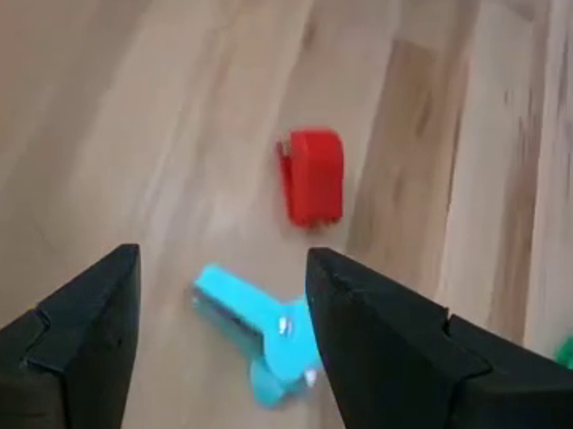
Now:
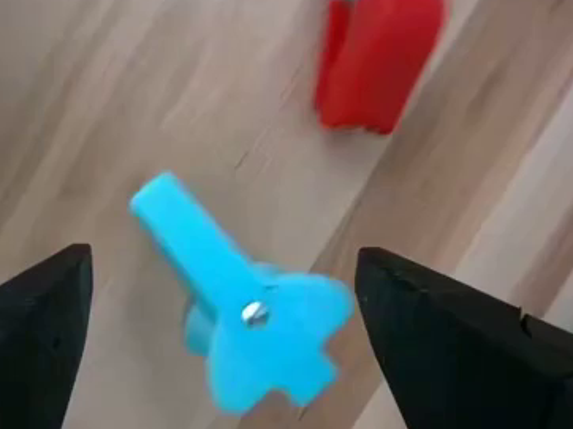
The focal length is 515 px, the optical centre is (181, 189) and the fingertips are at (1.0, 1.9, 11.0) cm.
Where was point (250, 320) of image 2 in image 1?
[285, 331]
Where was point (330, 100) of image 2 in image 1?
[296, 208]
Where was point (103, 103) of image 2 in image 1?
[164, 239]
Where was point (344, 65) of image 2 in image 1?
[297, 186]
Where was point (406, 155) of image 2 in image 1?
[362, 236]
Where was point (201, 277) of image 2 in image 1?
[247, 309]
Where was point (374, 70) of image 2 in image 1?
[314, 183]
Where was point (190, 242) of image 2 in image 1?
[236, 293]
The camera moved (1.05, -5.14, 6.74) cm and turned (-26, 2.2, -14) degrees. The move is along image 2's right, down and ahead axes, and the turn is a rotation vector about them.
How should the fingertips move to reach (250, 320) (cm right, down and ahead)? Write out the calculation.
Match in image 1: (285, 331)
Lens distortion: small
Without the rotation = (285, 331) rotated by (26, -2.2, 14) degrees = (254, 113)
Disparity in y = 113 − 320 = -207 px
Pixels from centre = 113 − 189 = -76 px
Depth = (focal length × move down − pixels from centre × move ahead) ÷ disparity = (515 × (-5.14) − (-76) × 6.74) ÷ (-207) = (-2647.1 − (-512.24)) ÷ (-207) = -2134.86 ÷ (-207) = 10.3 cm
Right of the camera = (x − centre x) × depth ÷ focal length = (250 − 181) × 10.3 ÷ 515 = 1.4 cm
Down from the camera = (y − centre y) × depth ÷ focal length = (320 − 189) × 10.3 ÷ 515 = 2.6 cm
Offset = (right, down, depth) − fingertips = (1.4, 2.6, 10.3) − (1.0, 1.9, 11.0) = (0.4, 0.7, -0.7) cm
Between the fingers? yes
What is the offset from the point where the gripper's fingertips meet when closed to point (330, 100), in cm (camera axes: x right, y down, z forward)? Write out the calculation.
Match in image 1: (296, 208)
Lens distortion: small
Without the rotation = (296, 208) rotated by (26, -2.2, 14) degrees = (305, -7)
Disparity in y = -7 − 100 = -107 px
Pixels from centre = -7 − 189 = -196 px
Depth = (focal length × move down − pixels from centre × move ahead) ÷ disparity = (515 × (-5.14) − (-196) × 6.74) ÷ (-107) = (-2647.1 − (-1321.04)) ÷ (-107) = -1326.06 ÷ (-107) = 12.4 cm
Right of the camera = (x − centre x) × depth ÷ focal length = (330 − 181) × 12.4 ÷ 515 = 3.6 cm
Down from the camera = (y − centre y) × depth ÷ focal length = (100 − 189) × 12.4 ÷ 515 = -2.1 cm
Offset = (right, down, depth) − fingertips = (3.6, -2.1, 12.4) − (1.0, 1.9, 11.0) = (2.6, -4.0, 1.4) cm
Between the fingers? no
